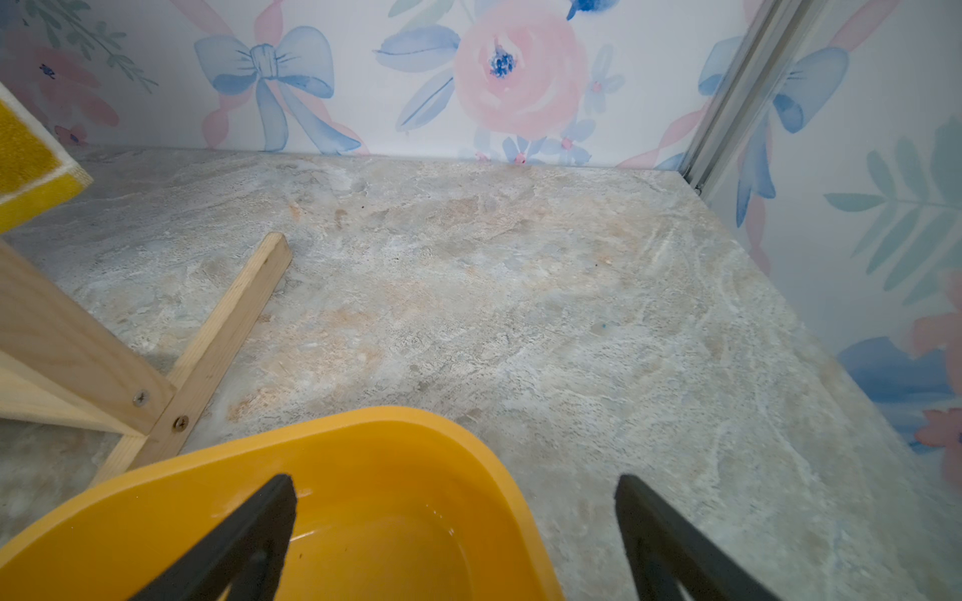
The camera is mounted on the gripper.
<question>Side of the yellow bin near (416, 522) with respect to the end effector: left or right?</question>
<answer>left</answer>
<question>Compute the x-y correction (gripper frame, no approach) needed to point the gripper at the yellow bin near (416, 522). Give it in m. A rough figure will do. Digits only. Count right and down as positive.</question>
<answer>[-0.02, 0.07]</answer>
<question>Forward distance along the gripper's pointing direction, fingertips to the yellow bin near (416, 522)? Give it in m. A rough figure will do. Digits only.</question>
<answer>0.03</answer>
